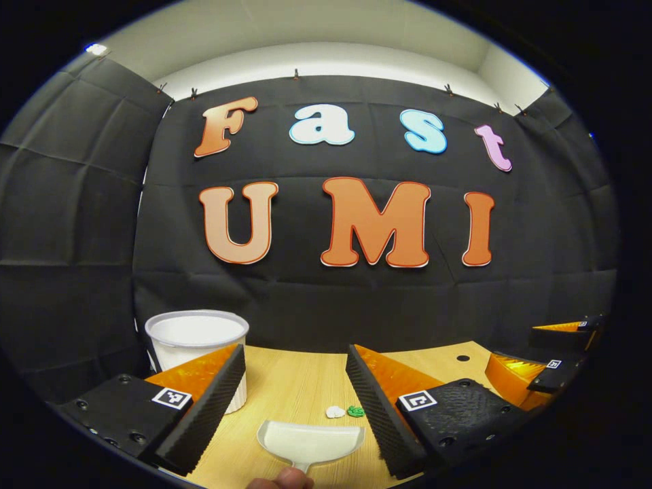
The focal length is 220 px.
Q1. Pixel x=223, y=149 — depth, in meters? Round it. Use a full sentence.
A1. The range from the camera to pixel x=223, y=149 is 0.64 meters.

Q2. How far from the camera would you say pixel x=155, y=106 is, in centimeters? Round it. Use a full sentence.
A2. The depth of pixel x=155, y=106 is 56 centimeters.

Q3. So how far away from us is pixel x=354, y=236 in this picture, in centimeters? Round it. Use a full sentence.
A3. Relative to the camera, pixel x=354, y=236 sits at a depth of 62 centimeters.

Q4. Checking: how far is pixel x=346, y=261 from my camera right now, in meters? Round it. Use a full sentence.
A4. Measured from the camera, pixel x=346, y=261 is 0.62 meters away.

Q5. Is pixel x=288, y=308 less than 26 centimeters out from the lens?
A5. no

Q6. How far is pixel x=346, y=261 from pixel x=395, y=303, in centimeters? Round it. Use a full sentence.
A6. Pixel x=346, y=261 and pixel x=395, y=303 sit about 22 centimeters from each other.

